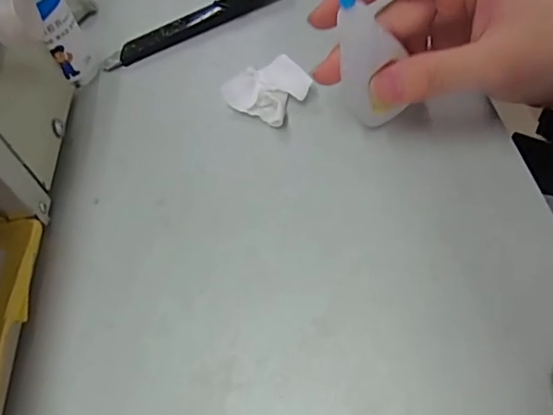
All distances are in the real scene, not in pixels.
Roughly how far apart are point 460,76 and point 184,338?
0.164 meters

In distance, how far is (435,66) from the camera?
0.725 feet

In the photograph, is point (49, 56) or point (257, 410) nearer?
point (257, 410)

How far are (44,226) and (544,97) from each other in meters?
0.243

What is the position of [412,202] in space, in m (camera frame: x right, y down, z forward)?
(0.062, -0.002, 0.228)

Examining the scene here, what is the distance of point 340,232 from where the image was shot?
0.228 meters

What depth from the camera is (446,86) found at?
226 millimetres

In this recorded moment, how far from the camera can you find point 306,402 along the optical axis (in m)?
0.183

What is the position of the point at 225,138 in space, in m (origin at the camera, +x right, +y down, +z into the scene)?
(-0.027, -0.037, 0.271)

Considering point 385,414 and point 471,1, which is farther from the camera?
point 471,1

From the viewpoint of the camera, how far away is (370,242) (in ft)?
0.727

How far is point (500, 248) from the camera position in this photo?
207 mm

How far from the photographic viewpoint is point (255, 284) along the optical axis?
217 millimetres

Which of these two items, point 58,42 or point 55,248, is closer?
point 55,248

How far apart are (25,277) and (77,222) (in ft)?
0.119

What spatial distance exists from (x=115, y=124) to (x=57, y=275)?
0.099 meters

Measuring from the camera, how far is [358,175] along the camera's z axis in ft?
0.785

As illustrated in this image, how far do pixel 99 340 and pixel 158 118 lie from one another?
133mm

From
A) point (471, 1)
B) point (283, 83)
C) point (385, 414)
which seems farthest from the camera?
point (283, 83)

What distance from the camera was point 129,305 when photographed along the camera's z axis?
21.9 centimetres

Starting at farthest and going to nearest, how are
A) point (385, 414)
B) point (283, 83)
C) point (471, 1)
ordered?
point (283, 83) → point (471, 1) → point (385, 414)

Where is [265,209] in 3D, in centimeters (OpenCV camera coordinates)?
(-0.5, 0.1, 24.3)

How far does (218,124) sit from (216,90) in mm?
25
